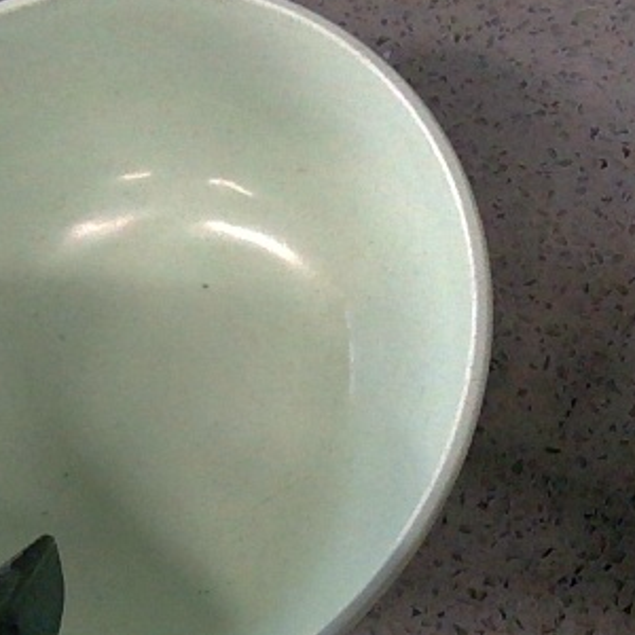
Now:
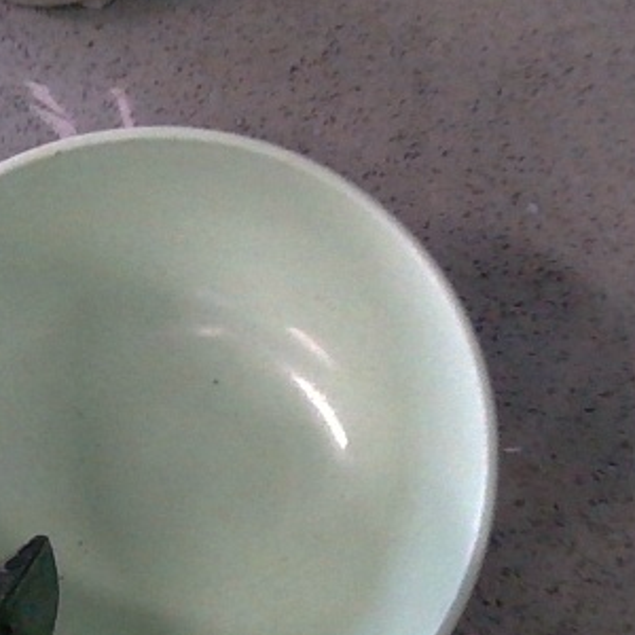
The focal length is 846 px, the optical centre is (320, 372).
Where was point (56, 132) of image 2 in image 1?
out of view
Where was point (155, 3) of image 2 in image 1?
out of view
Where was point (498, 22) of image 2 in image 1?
out of view
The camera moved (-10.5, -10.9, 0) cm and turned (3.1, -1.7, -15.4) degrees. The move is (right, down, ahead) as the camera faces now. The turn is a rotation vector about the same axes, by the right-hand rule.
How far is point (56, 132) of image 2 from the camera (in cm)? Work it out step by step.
Match in image 1: out of view, so can't triangulate
Depth ≈ 29.0 cm
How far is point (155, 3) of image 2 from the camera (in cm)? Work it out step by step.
Match in image 1: out of view, so can't triangulate
Depth ≈ 31.3 cm
